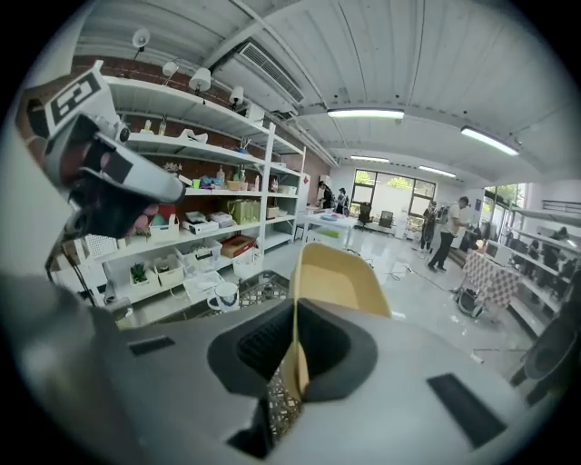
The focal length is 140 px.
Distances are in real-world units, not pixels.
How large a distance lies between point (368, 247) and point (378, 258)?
24.05 inches

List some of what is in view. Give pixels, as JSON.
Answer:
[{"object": "container", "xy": [333, 280]}]

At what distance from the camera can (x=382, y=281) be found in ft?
6.035

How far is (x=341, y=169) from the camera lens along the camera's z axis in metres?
5.354

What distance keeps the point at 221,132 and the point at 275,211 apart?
1.420 m

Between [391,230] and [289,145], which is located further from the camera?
[391,230]

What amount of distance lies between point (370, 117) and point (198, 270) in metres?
3.867

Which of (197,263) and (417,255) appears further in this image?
(417,255)

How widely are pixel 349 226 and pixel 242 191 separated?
1.339 metres

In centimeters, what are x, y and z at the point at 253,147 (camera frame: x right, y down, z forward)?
(-73.8, -144.9, 211.8)

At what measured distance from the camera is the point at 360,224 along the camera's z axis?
534.5 centimetres

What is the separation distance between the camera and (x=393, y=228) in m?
4.882

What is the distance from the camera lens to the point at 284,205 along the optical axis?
9.235ft

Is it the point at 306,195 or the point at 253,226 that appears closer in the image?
the point at 253,226

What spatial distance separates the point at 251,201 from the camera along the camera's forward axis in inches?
67.64

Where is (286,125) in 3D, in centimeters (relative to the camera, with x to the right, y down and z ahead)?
(-20.2, -218.8, 244.3)

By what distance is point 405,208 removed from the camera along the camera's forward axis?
4.461 metres

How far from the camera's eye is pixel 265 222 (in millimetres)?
1989
